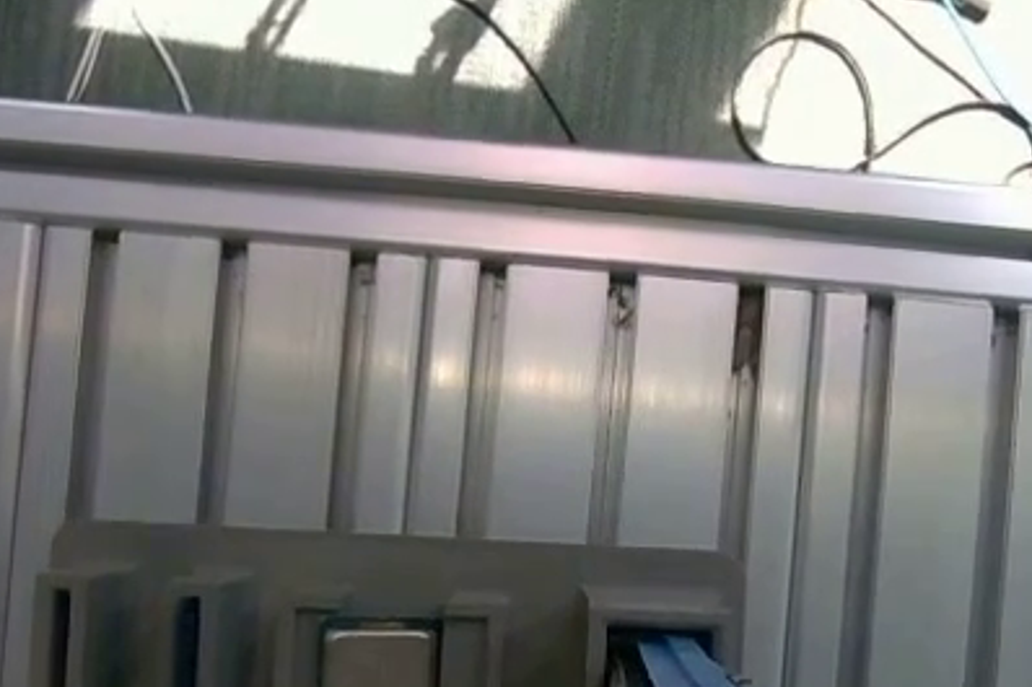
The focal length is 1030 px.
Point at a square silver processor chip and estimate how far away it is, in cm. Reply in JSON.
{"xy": [374, 667], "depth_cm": 29.4}
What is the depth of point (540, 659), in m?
0.30
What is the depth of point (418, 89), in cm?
117.0
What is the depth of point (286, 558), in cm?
30.4
